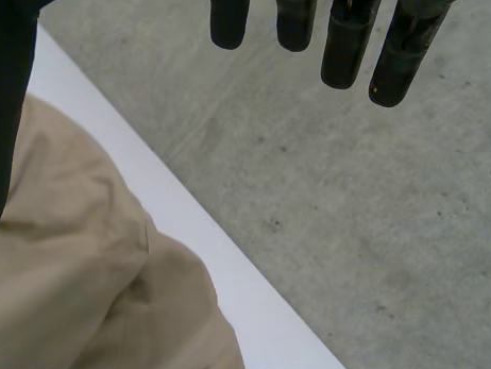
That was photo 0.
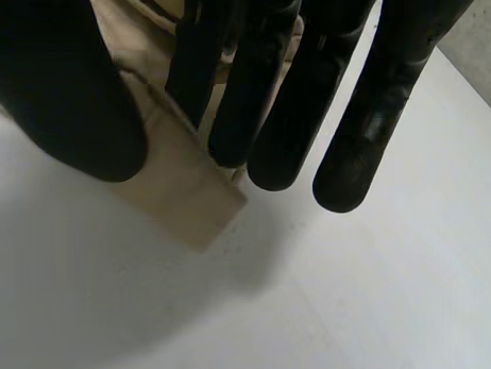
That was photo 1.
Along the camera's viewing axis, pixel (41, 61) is 0.065 m out.
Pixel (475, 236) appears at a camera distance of 0.293 m.
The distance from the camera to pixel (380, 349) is 0.173 m.
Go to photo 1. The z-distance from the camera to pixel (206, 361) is 0.124 m.
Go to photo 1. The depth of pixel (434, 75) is 0.519 m.
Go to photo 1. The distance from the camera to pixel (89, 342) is 0.107 m.
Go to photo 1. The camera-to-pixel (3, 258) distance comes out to 0.107 m.
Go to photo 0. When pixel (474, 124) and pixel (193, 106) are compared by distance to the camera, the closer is pixel (474, 124).
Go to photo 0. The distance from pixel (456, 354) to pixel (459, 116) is 0.339 m.
